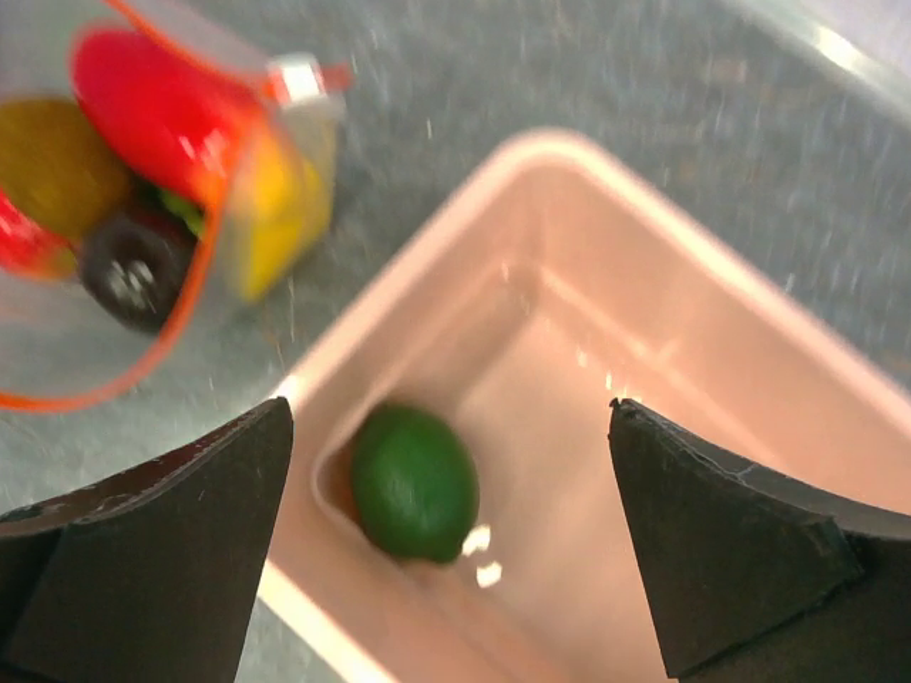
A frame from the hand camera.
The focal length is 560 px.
1. how wide is the green lime at x=413, y=468, more than 160 millimetres? (Y/N)
N.
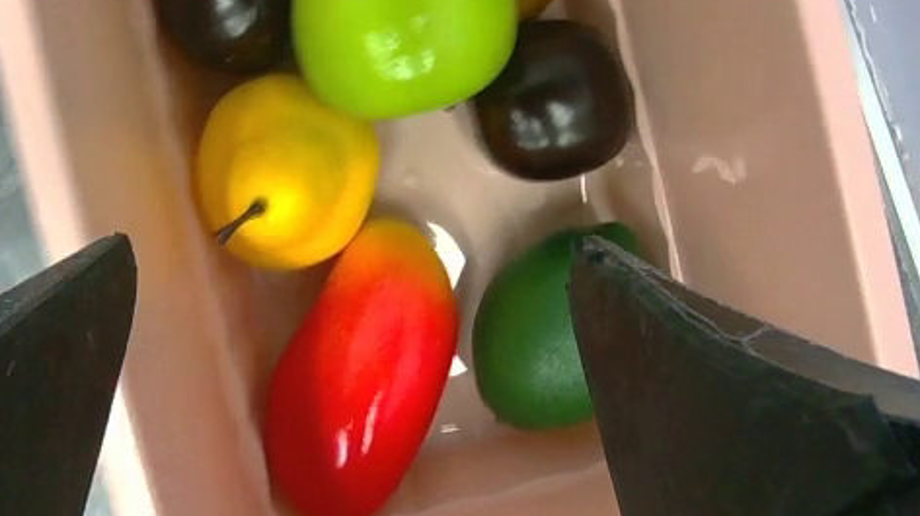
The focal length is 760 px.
2. how wide is the food at x=361, y=372, more than 40 millimetres? (Y/N)
Y.
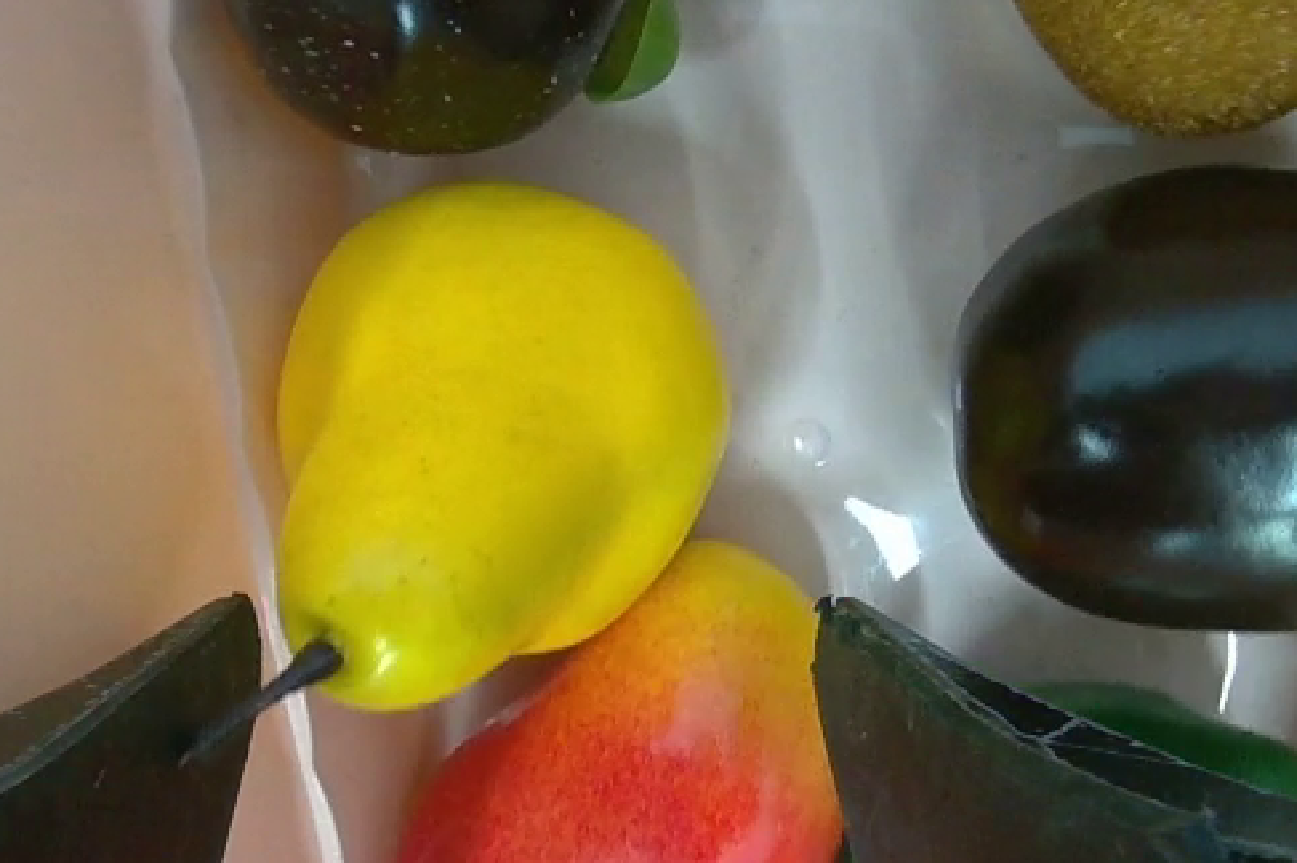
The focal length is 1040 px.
3. how wide is the yellow fruit at x=507, y=395, more than 30 millimetres? (Y/N)
Y.
